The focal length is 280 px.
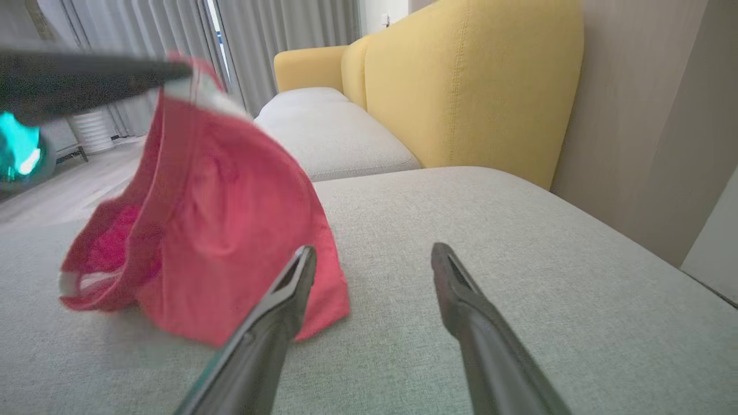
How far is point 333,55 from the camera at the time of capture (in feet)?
8.169

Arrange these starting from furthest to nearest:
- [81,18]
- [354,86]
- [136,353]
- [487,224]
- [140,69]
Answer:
1. [81,18]
2. [354,86]
3. [487,224]
4. [136,353]
5. [140,69]

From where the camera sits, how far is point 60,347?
207 mm

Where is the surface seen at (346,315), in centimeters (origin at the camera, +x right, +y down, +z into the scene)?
(-1.8, 6.7, 22.3)

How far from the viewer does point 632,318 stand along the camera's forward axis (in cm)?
21.2

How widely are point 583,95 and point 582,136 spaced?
88mm

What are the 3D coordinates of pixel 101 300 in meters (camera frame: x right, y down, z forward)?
(-0.212, 0.056, 0.216)

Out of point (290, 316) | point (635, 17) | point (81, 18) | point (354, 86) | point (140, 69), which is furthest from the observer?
point (81, 18)

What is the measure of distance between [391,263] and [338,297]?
69 mm

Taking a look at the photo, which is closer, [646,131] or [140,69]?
[140,69]

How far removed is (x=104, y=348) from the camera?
20.5 cm

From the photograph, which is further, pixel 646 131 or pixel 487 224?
pixel 646 131

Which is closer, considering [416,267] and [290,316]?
[290,316]

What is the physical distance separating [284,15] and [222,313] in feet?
12.513

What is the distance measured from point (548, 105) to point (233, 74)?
11.872 ft

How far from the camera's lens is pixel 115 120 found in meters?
3.193

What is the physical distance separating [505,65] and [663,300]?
1.622 feet

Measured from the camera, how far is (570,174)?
673mm

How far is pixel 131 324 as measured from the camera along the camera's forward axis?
222mm

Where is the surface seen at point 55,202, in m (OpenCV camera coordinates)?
(-1.871, -0.169, 1.601)

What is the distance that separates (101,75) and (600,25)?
0.796 meters

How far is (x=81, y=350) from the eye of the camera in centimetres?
20.5

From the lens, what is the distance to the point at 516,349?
6.5 cm
